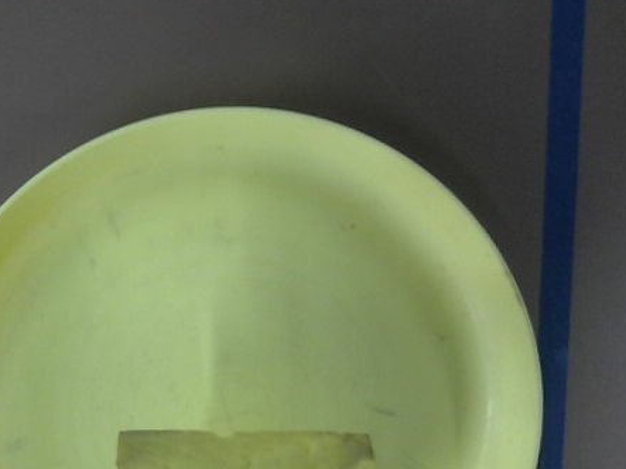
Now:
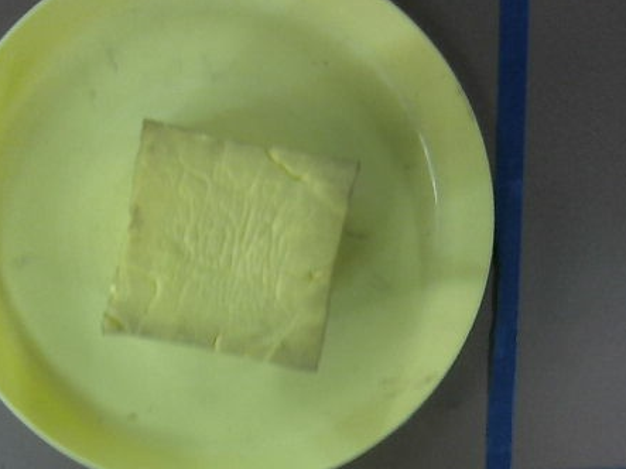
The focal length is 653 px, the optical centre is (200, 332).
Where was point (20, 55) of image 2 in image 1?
[11, 230]
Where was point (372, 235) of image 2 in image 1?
[404, 409]
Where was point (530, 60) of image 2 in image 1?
[576, 219]
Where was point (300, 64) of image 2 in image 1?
[323, 229]
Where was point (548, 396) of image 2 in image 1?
out of view
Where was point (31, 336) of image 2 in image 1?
out of view
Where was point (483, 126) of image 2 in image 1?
[525, 290]
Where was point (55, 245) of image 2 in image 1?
[52, 425]
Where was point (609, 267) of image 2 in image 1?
out of view
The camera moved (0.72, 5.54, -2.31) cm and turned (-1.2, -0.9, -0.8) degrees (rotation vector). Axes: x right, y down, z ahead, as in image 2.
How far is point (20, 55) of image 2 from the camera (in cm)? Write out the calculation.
In image 1: (11, 230)
Lens distortion: small
With the camera's turn undone = (11, 230) rotated by (1.2, 0.9, 0.8) degrees = (23, 214)
Shift in y = 214 - 55 = 159 px
Pixels from centre = 214 - 332 = -118 px
Depth = (focal length · move down - pixels from centre · move ahead) / shift = (653 · 5.54 - (-118) · (-2.31)) / 159 = (3617.62 - 272.58) / 159 = 3345.04 / 159 = 21.0 cm
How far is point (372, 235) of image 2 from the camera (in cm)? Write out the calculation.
In image 1: (404, 409)
Lens distortion: small
With the camera's turn undone = (404, 409) rotated by (1.2, 0.9, 0.8) degrees = (414, 398)
Shift in y = 398 - 235 = 163 px
Pixels from centre = 398 - 332 = 66 px
Depth = (focal length · move down - pixels from centre · move ahead) / shift = (653 · 5.54 - 66 · (-2.31)) / 163 = (3617.62 - (-152.46)) / 163 = 3770.08 / 163 = 23.1 cm
